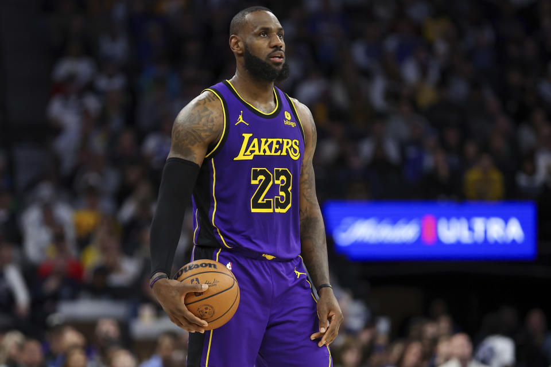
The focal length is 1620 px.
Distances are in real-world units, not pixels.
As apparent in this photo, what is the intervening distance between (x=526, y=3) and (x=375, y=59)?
493 centimetres

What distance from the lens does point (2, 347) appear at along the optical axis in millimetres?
16187

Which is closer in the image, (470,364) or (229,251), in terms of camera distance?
(229,251)

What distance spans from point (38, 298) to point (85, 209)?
357 centimetres

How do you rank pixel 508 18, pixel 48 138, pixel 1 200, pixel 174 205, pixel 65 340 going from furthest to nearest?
pixel 508 18 → pixel 48 138 → pixel 1 200 → pixel 65 340 → pixel 174 205

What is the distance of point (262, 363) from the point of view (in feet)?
24.3

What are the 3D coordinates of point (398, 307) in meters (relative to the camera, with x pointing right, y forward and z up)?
(1.92, 25.30, -1.93)

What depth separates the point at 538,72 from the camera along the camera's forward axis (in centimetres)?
2869

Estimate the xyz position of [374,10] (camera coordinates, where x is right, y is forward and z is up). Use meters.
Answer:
(1.79, 29.36, 3.13)

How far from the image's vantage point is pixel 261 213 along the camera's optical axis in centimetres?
727

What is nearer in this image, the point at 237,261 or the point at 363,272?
the point at 237,261

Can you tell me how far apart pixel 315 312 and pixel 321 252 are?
17.9 inches

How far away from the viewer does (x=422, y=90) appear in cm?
2737

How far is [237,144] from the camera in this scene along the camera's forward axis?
723cm

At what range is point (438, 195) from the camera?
23094 millimetres

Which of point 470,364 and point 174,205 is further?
point 470,364

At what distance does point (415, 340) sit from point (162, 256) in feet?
36.8

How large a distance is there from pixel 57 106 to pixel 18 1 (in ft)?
14.8

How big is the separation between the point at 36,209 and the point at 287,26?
762 centimetres

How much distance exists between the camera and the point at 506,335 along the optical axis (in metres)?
20.8

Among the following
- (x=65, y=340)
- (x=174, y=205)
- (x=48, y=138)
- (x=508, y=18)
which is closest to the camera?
(x=174, y=205)

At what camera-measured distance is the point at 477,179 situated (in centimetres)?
2380

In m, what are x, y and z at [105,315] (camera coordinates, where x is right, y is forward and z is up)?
(-1.90, 18.08, -1.47)
